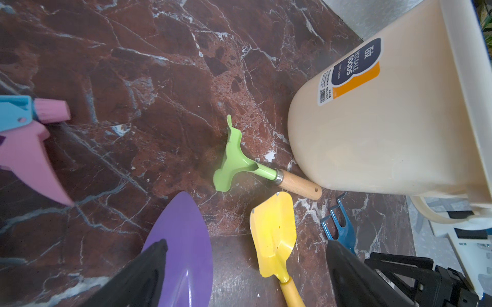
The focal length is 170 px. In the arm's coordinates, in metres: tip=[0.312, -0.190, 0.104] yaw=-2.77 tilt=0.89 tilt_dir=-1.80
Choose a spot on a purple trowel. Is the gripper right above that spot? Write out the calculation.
Purple trowel: pixel (180, 226)
Where the gripper would land: (194, 227)
Gap right in the picture ≈ -0.014 m
Gap up in the picture ≈ 0.002 m
Picture right, in the arm's axes = (cos(yaw), sin(yaw)) = (cos(-2.77), sin(-2.77)) = (-0.932, -0.363)
Picture up, in the arm's axes = (-sin(yaw), cos(yaw)) = (0.363, -0.932)
Move = gap right × picture right + gap up × picture up = -0.014 × (-0.932, -0.363) + 0.002 × (0.363, -0.932) = (0.014, 0.003) m
Target = tip + move = (0.312, -0.190) + (0.014, 0.003) = (0.326, -0.187) m
Length of the move = √(0.014² + 0.003²) = 0.014 m
Lined up (within 0.02 m)? 0.014 < 0.02, so yes
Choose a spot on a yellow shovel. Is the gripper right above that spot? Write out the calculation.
Yellow shovel: pixel (272, 222)
Where the gripper would land: (194, 227)
Gap right in the picture ≈ 0.098 m
Gap up in the picture ≈ -0.003 m
Picture right, in the arm's axes = (cos(yaw), sin(yaw)) = (cos(-2.77), sin(-2.77)) = (-0.932, -0.363)
Picture up, in the arm's axes = (-sin(yaw), cos(yaw)) = (0.363, -0.932)
Move = gap right × picture right + gap up × picture up = 0.098 × (-0.932, -0.363) + (-0.003) × (0.363, -0.932) = (-0.092, -0.033) m
Target = tip + move = (0.312, -0.190) + (-0.092, -0.033) = (0.220, -0.223) m
Length of the move = √((-0.092)² + (-0.033)²) = 0.098 m
Lined up (within 0.02 m)? 0.098 ≥ 0.02, so no
